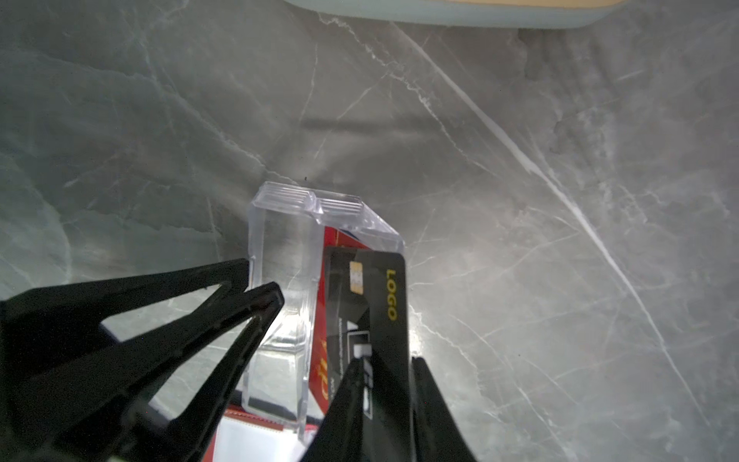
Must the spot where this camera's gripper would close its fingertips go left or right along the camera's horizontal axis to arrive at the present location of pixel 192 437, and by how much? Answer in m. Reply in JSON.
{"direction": "left", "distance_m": 0.073}

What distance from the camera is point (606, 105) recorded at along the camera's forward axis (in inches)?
5.73

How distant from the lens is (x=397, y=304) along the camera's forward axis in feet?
0.26

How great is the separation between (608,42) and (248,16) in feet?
0.63

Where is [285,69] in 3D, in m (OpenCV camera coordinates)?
(-0.055, -0.080, 0.142)

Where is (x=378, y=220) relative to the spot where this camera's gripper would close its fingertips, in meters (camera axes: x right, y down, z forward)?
(-0.003, -0.052, 0.064)

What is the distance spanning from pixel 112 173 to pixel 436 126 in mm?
193

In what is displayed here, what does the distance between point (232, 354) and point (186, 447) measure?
0.110 feet

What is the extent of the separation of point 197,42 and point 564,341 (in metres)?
0.28

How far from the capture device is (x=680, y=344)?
0.576 ft

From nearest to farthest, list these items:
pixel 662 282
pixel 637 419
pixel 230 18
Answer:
pixel 230 18 → pixel 662 282 → pixel 637 419

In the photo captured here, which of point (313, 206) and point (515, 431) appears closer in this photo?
point (313, 206)

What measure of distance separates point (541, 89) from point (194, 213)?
0.700 feet

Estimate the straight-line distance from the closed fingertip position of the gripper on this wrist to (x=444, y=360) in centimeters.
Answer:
10.1

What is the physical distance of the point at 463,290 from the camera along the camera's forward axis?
0.552ft

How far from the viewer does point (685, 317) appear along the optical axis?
0.563 ft

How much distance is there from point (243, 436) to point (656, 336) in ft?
0.97

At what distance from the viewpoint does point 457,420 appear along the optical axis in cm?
18.8

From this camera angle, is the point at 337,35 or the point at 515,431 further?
the point at 515,431

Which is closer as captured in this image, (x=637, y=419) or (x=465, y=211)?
(x=465, y=211)

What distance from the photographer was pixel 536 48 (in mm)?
140

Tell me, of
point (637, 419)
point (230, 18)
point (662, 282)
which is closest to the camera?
point (230, 18)

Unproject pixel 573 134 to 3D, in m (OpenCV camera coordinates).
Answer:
(0.107, -0.048, 0.149)

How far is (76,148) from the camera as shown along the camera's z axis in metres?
0.15

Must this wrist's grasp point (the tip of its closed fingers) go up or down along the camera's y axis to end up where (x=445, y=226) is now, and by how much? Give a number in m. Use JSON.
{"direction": "up", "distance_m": 0.049}

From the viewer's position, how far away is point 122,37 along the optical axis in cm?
14.0

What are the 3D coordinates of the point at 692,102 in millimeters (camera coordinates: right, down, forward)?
(172, -64, 145)
